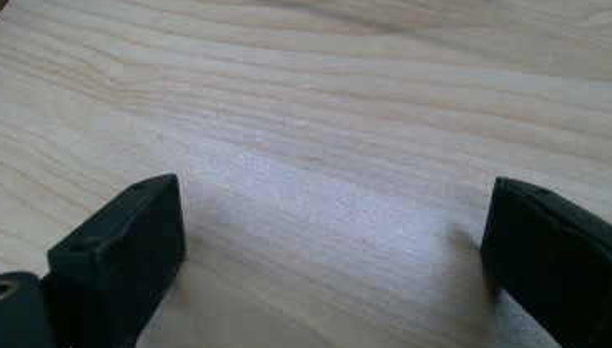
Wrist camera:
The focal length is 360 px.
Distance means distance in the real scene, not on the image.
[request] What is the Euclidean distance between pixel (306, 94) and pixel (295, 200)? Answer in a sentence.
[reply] I get 0.040 m.
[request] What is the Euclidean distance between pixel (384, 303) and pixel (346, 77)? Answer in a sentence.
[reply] I get 0.077 m.
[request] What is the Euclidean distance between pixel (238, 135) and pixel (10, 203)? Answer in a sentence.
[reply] I get 0.071 m.
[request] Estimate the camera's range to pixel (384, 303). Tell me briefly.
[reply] About 0.094 m from the camera.
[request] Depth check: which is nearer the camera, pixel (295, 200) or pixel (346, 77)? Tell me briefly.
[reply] Going with pixel (295, 200).
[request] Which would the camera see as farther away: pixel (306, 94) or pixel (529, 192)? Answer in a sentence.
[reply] Pixel (306, 94) is the more distant one.
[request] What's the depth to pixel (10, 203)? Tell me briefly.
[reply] Depth: 0.106 m.
